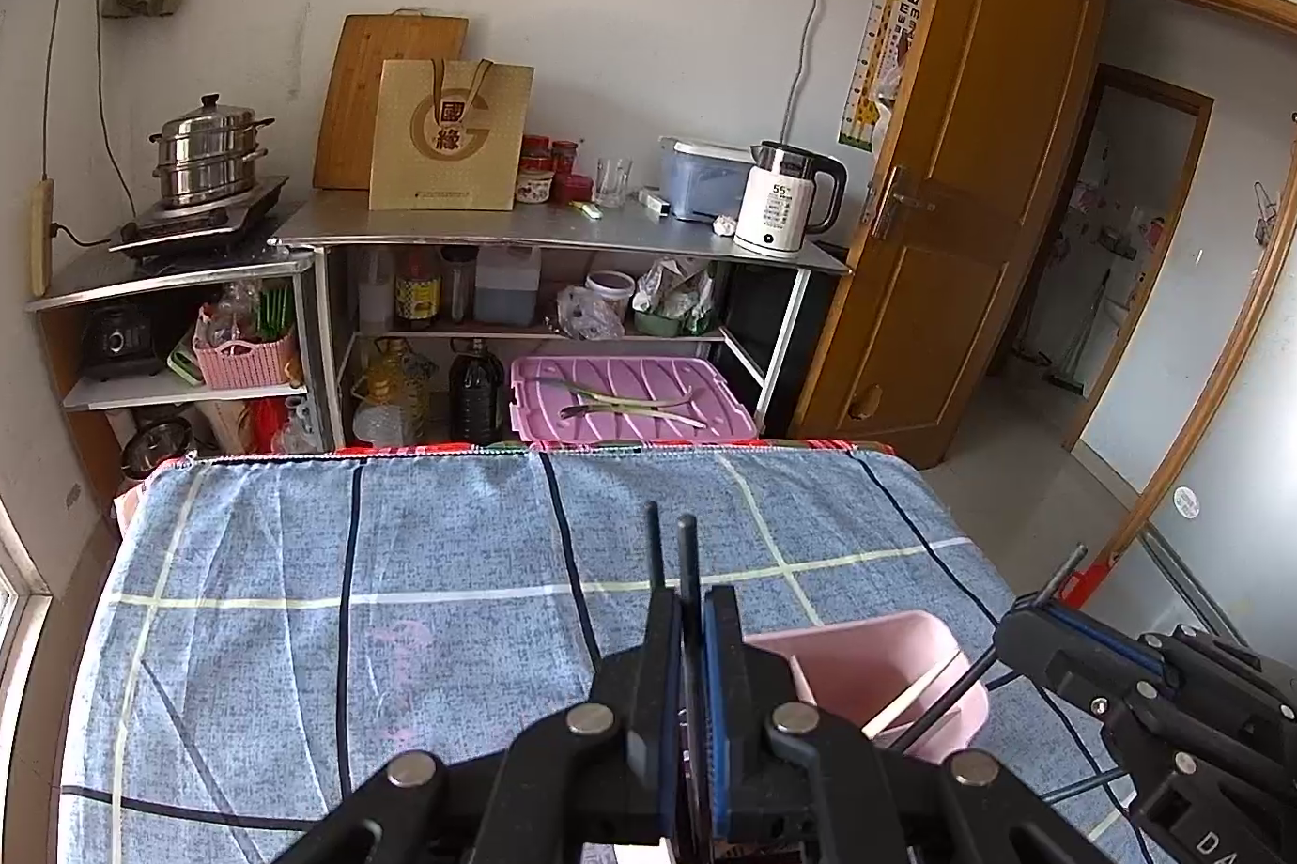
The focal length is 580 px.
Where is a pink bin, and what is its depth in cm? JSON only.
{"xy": [657, 379], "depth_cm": 141.8}
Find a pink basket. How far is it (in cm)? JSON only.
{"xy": [235, 366], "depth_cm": 84.7}
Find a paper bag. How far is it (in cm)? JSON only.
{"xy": [449, 125], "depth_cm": 92.8}
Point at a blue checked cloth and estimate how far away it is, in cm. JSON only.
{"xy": [302, 621], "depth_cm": 30.5}
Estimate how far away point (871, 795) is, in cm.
6.3
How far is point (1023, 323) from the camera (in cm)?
295.5
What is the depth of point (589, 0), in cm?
105.2
